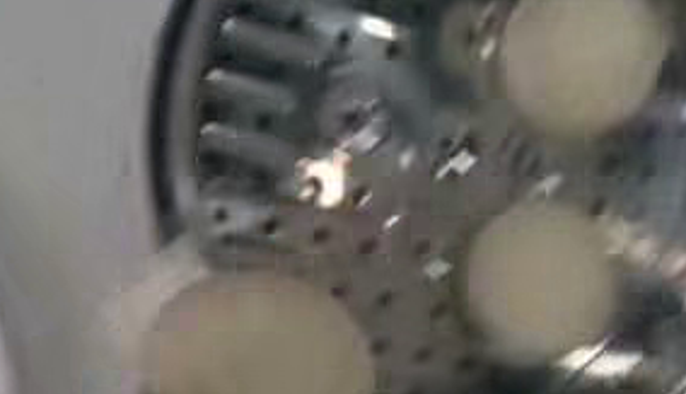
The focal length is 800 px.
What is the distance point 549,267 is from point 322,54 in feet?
0.47

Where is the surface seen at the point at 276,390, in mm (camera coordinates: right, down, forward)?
(-20, 56, 228)

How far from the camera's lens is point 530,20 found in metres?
0.38

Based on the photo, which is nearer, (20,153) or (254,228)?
(254,228)

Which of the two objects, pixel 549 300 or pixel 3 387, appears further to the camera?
pixel 3 387

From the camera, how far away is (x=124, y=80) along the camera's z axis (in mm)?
479

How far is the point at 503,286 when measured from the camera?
382 mm

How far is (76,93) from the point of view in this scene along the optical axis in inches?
18.46

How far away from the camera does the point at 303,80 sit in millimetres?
362

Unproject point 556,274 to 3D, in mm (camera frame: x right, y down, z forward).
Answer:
(96, 36, 378)

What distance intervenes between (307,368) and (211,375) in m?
0.03

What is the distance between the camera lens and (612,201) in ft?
1.37

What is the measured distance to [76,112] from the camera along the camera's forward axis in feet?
1.54

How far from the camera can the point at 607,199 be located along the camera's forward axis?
41.6cm

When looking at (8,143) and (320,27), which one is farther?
(8,143)

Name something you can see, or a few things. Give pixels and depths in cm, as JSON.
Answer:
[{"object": "perforated tray", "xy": [298, 105], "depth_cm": 36.1}]

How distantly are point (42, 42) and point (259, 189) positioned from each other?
19.7 centimetres

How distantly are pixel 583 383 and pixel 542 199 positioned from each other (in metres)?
0.09
